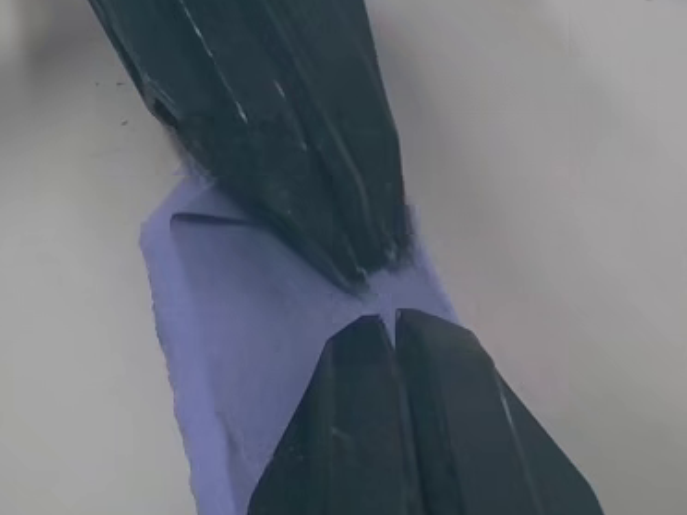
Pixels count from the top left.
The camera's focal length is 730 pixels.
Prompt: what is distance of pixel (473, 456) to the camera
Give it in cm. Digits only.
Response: 6.7

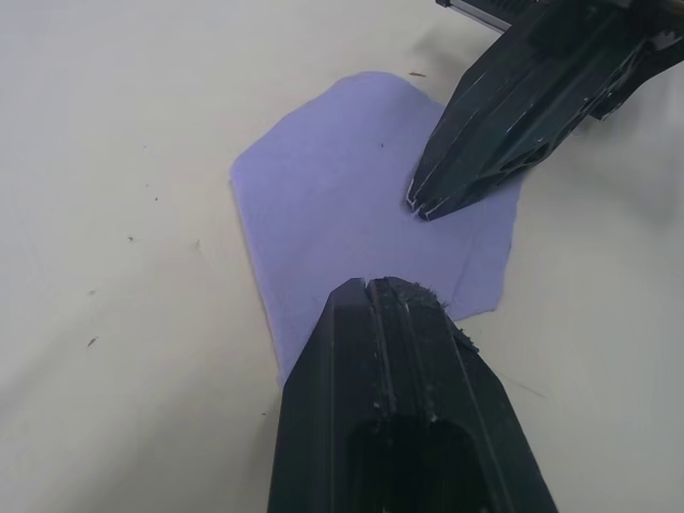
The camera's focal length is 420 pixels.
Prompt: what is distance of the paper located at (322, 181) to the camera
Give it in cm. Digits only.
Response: 12.0

